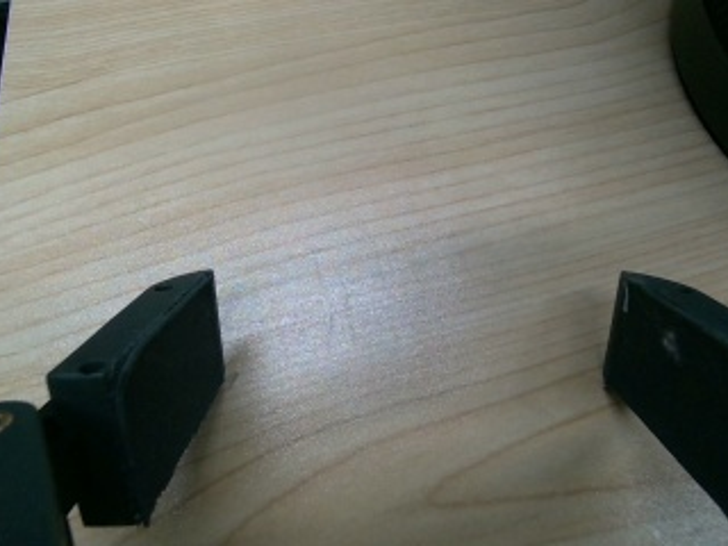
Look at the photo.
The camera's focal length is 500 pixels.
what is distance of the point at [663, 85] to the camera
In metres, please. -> 0.142 metres
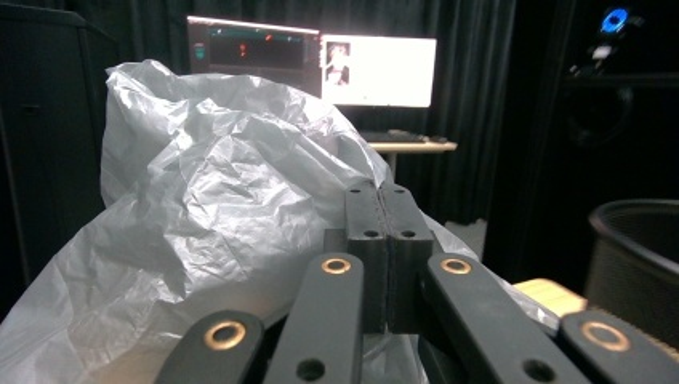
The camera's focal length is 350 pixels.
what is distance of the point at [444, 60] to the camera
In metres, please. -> 2.216 metres
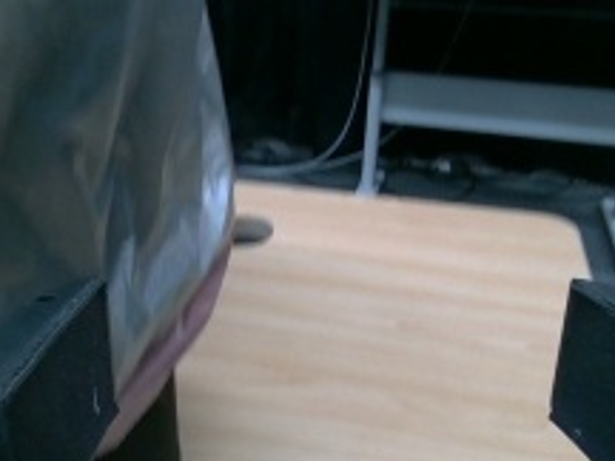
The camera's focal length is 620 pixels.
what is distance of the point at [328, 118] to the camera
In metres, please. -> 2.150 metres
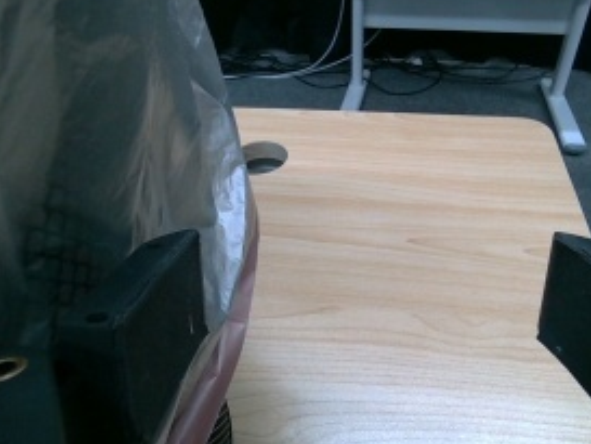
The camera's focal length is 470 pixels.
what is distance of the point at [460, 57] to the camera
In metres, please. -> 1.964 metres
